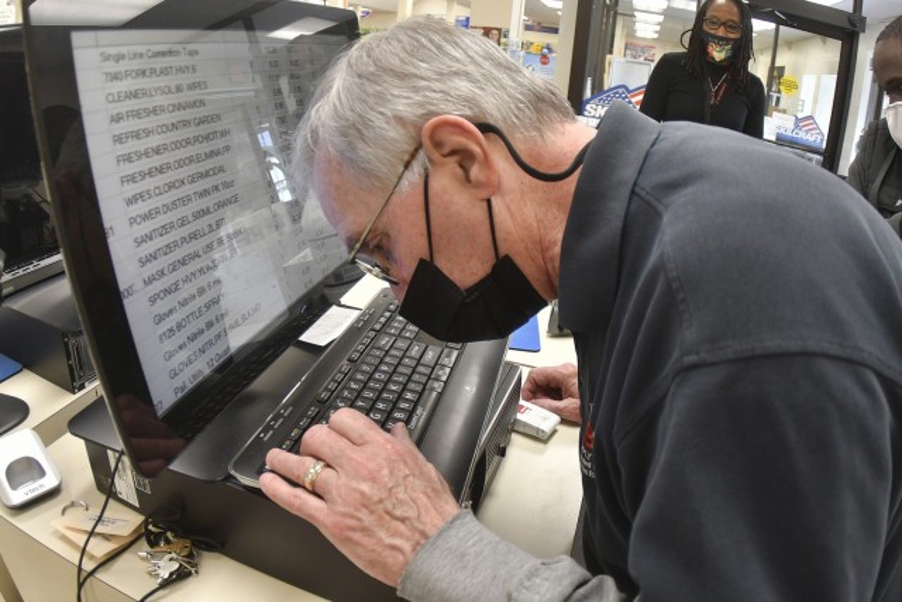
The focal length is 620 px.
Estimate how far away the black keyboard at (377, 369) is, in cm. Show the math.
Opposite edges: (286, 450), (415, 327)
Physical size: about 21.6 cm
Size in the image = sqrt((415 - 286)^2 + (450 - 327)^2) = 178 px
Depth = focal length * physical size / size in the image = 620 * 21.6 / 178 = 75.2 cm
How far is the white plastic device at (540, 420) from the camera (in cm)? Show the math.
Opposite edges: (516, 413), (556, 429)
Physical size: about 6.1 cm
Size in the image = sqrt((556 - 516)^2 + (429 - 413)^2) = 43 px
Depth = focal length * physical size / size in the image = 620 * 6.1 / 43 = 88.0 cm
